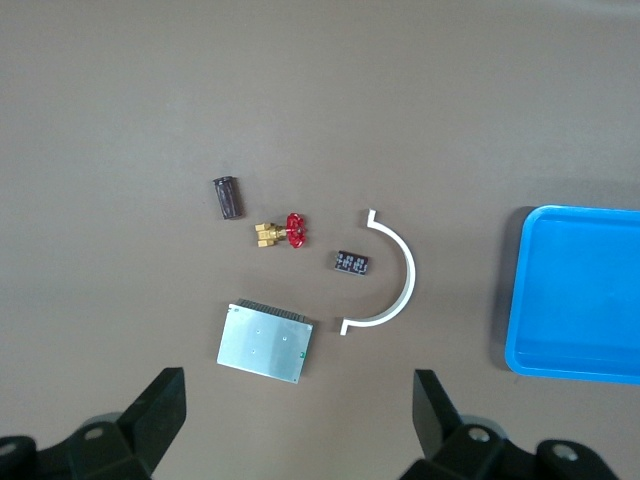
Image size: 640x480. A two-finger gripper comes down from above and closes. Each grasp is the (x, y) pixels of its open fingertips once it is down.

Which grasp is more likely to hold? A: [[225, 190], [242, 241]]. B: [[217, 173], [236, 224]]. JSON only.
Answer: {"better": "B", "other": "finger_hits_object"}

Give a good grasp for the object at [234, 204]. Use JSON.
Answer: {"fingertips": [[215, 201], [244, 194]]}

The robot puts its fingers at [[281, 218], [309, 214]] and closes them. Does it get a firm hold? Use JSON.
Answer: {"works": true}

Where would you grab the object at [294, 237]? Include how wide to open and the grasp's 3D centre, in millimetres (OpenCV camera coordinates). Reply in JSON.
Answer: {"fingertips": [[282, 231], [310, 228]], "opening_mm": 42, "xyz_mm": [-40, -22, 586]}

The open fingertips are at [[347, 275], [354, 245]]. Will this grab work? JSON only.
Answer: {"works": true}

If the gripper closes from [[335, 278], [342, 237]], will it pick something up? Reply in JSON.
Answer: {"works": true}

